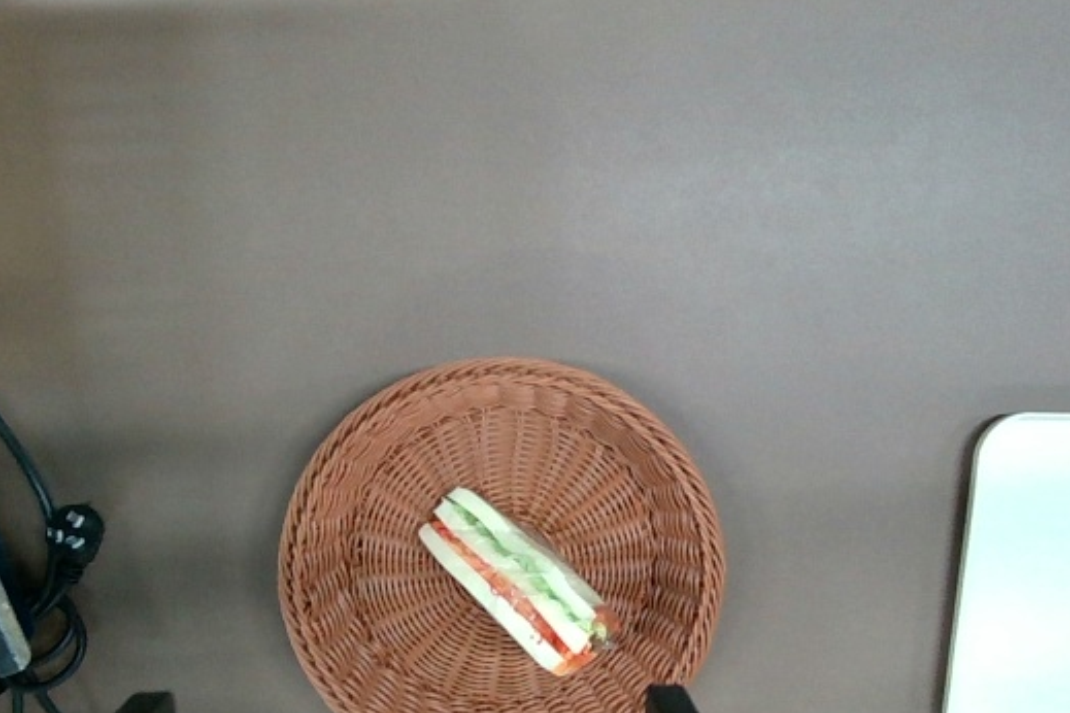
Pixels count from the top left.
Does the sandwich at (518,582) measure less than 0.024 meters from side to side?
No
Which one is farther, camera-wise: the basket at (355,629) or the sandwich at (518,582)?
basket
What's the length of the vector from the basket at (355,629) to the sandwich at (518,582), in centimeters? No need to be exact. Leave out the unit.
15
